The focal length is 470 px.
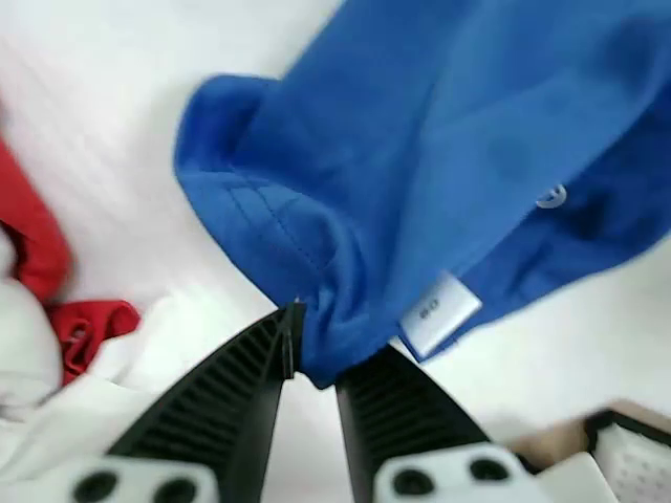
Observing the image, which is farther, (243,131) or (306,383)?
(306,383)

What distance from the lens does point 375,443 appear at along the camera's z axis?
0.281 feet

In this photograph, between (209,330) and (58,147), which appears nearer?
(58,147)

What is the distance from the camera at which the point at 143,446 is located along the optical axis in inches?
3.13

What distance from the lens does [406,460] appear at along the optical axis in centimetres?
7.7

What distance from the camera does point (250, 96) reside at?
0.183 m

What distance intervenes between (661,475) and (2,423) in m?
0.309

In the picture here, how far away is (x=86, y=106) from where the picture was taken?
0.194m

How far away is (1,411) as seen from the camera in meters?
0.204

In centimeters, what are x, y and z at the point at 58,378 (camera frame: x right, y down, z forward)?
(-11.7, 5.4, 20.2)

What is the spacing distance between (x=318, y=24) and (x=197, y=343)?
155 mm

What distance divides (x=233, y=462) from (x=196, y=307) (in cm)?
15.5

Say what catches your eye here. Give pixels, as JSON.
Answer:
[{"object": "small white label", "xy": [435, 314]}]

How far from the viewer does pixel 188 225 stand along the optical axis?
0.694 ft

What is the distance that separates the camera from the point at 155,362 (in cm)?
21.3

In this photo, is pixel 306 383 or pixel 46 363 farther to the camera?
pixel 306 383

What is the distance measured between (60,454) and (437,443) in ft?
0.613

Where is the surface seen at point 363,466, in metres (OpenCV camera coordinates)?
(0.005, 0.038, 0.083)
